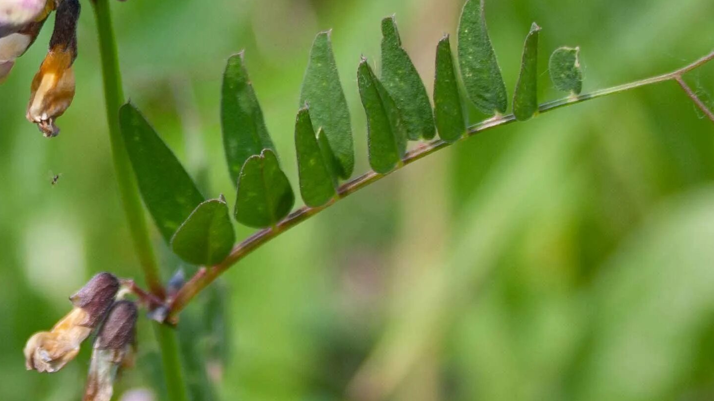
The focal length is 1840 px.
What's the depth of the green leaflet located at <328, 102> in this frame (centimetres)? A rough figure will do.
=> 17 centimetres
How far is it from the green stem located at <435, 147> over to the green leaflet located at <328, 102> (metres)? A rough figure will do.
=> 0.01 metres
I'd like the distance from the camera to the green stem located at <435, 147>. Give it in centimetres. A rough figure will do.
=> 16 centimetres
